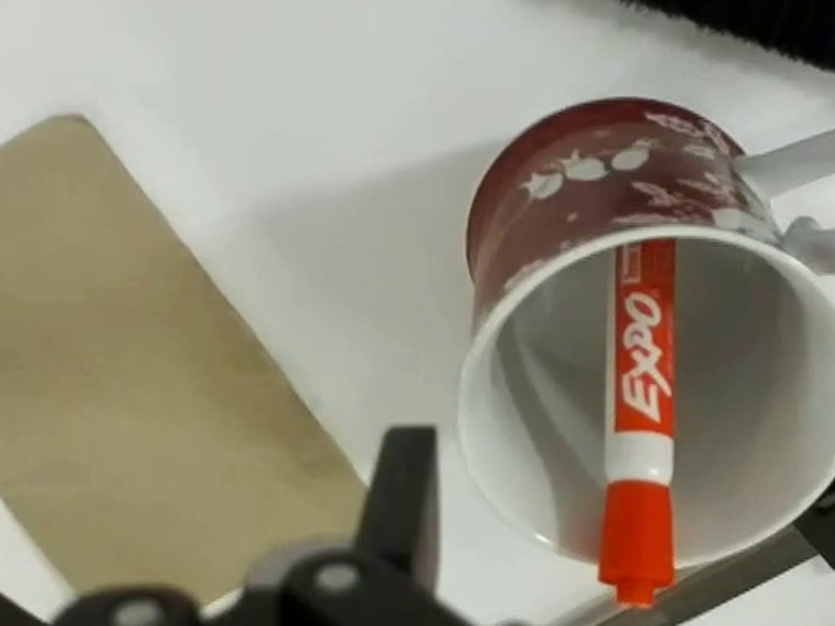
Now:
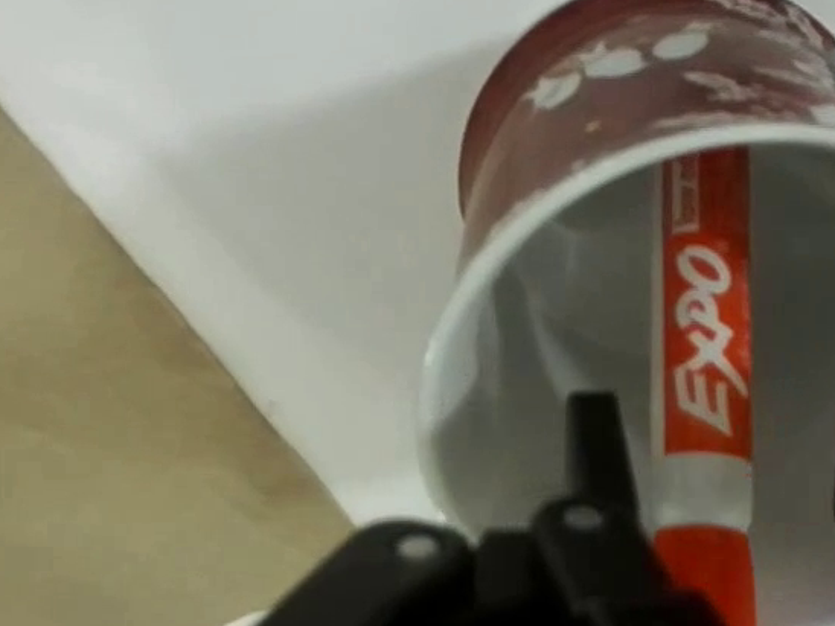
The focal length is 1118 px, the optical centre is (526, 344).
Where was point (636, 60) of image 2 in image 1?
[600, 168]
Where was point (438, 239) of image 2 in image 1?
[447, 280]
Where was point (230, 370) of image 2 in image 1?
[284, 374]
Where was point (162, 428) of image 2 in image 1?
[228, 417]
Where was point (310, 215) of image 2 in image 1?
[353, 260]
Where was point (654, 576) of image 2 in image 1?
on the gripper
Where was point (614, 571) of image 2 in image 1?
on the gripper
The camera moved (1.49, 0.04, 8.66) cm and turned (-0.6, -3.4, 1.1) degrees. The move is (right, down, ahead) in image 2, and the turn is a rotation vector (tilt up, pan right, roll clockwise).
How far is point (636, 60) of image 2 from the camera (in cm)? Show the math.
Same point in image 1: (600, 168)
Lens distortion: small
Corrected for the turn = (600, 168) rotated by (0.6, 3.4, -1.1) degrees = (664, 153)
Disparity in y = 153 − 60 = 93 px
Pixels from centre = 153 − 344 = -191 px
Depth = (focal length × move down − pixels from centre × move ahead) ÷ disparity = (1118 × 0.04 − (-191) × 8.66) ÷ 93 = (44.72 − (-1654.06)) ÷ 93 = 1698.78 ÷ 93 = 18.3 cm
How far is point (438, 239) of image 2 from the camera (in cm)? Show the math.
Same point in image 1: (447, 280)
Lens distortion: small
Corrected for the turn = (447, 280) rotated by (0.6, 3.4, -1.1) degrees = (512, 269)
Disparity in x = 512 − 438 = 74 px
Pixels from centre = 512 − 526 = -14 px
Depth = (focal length × move right − pixels from centre × move ahead) ÷ disparity = (1118 × 1.49 − (-14) × 8.66) ÷ 74 = (1665.82 − (-121.24)) ÷ 74 = 1787.06 ÷ 74 = 24.1 cm
